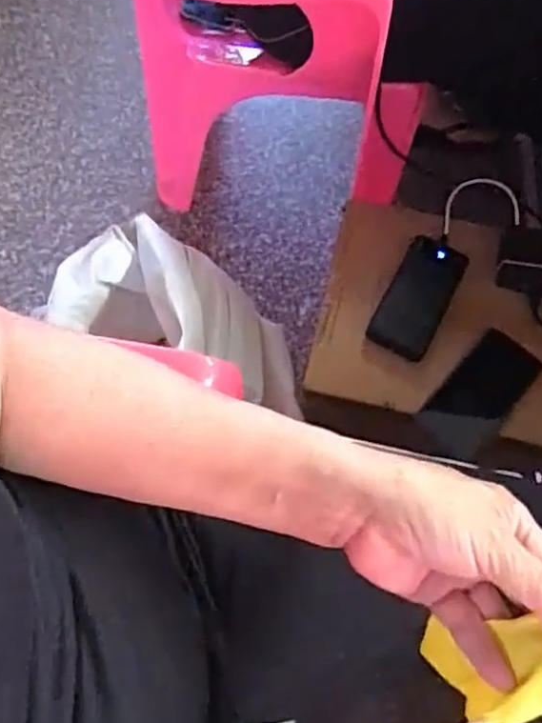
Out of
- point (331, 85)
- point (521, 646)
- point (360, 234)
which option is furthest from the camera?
point (360, 234)

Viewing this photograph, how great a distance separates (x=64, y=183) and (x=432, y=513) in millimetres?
947

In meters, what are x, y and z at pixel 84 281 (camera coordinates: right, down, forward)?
(-0.226, -0.102, 0.781)

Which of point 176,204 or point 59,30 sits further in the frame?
point 59,30

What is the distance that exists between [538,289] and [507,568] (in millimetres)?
575

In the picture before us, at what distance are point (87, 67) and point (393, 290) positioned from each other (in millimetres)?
790

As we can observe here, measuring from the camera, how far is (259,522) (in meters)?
0.355

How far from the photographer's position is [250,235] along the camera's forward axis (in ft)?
3.470

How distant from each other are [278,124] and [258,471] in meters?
0.960

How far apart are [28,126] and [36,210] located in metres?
0.202

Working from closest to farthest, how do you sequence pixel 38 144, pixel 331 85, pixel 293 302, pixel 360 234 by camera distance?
pixel 331 85 < pixel 360 234 < pixel 293 302 < pixel 38 144

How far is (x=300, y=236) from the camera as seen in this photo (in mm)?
1055

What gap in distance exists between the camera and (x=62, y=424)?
0.349 meters

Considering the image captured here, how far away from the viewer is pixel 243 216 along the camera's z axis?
106.8 centimetres

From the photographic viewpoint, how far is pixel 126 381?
0.359m

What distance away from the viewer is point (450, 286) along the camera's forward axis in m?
0.818

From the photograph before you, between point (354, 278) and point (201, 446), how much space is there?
52.8 cm

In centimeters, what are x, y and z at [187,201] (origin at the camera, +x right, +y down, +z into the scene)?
(-14.0, -27.2, 106.6)

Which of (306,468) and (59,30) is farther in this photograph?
(59,30)

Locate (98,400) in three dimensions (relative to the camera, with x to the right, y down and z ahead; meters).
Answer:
(-0.092, 0.018, 0.354)

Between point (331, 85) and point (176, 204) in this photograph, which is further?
point (176, 204)

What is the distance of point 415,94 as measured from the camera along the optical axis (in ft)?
2.640

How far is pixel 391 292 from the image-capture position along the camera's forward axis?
81.6 centimetres
